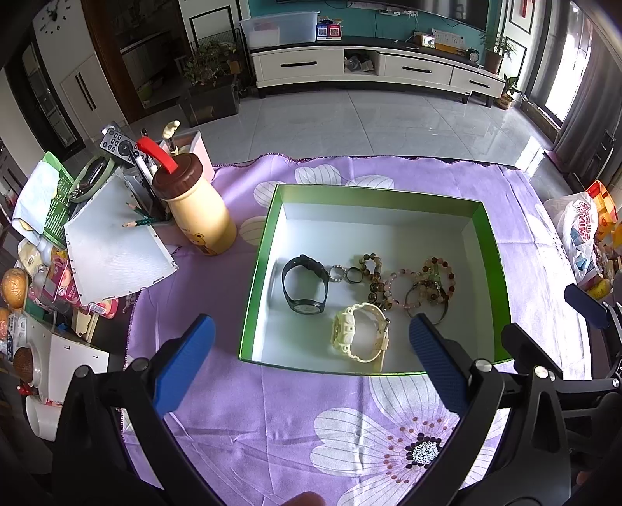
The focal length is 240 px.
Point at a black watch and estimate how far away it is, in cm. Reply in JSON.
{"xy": [305, 306], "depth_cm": 25.8}
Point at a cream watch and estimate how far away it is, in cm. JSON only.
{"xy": [344, 331], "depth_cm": 22.5}
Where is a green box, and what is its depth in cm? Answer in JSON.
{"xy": [333, 225], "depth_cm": 33.6}
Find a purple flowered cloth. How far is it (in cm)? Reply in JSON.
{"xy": [266, 434], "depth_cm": 20.4}
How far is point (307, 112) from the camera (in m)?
1.328
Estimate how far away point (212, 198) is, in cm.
27.0
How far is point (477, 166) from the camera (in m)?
0.399
